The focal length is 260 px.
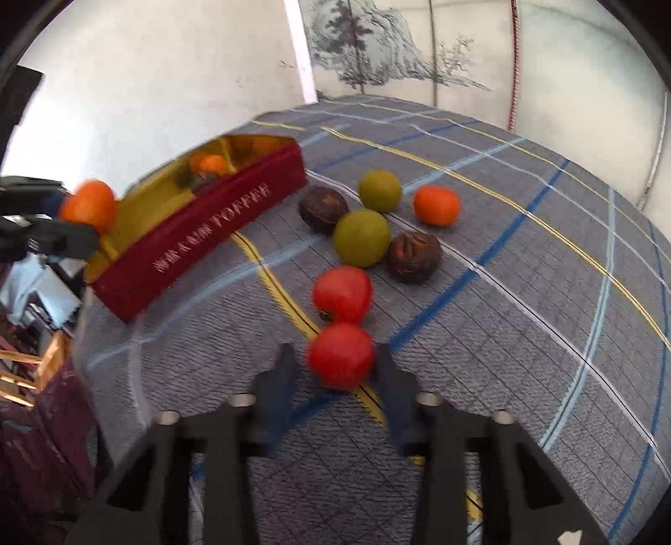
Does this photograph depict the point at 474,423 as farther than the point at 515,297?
No

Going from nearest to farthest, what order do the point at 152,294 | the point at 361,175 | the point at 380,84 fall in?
1. the point at 152,294
2. the point at 361,175
3. the point at 380,84

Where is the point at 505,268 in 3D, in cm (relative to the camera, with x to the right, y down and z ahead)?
(12.1, -1.1, 15.2)

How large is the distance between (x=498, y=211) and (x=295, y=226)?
18.3 cm

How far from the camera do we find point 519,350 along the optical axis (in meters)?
0.12

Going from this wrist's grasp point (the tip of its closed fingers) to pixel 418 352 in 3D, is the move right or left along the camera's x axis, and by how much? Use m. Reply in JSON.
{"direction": "right", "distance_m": 0.043}

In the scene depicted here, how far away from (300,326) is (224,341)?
0.154 feet

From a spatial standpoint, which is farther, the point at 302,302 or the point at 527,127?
the point at 527,127

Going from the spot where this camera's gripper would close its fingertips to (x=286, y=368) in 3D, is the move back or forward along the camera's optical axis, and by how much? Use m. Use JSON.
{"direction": "back", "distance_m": 0.033}

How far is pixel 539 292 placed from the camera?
0.14 meters

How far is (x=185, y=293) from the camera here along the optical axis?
176mm

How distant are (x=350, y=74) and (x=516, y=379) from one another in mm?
1659

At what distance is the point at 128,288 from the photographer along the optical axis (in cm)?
15.4

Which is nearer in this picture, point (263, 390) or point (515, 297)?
point (263, 390)

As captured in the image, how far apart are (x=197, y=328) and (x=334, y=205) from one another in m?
0.13

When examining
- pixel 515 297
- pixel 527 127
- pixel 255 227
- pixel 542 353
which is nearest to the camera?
pixel 542 353

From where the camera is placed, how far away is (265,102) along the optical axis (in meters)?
1.42

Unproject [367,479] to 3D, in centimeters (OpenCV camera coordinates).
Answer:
(1.5, 8.6, 8.9)

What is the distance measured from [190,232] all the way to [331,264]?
11.7 centimetres

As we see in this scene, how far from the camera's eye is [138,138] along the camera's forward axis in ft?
3.47

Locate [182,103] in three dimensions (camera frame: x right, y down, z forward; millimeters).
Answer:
(-944, -1130, 1097)

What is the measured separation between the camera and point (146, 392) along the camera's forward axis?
11.1 cm

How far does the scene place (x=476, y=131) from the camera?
0.35 meters

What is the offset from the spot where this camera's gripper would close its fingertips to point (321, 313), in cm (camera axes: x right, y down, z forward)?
(-0.7, -2.2, 0.1)

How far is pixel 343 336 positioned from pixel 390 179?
136 mm

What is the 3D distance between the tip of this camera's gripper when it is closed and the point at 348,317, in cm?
2.2

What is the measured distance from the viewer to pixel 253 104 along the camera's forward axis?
1383 mm
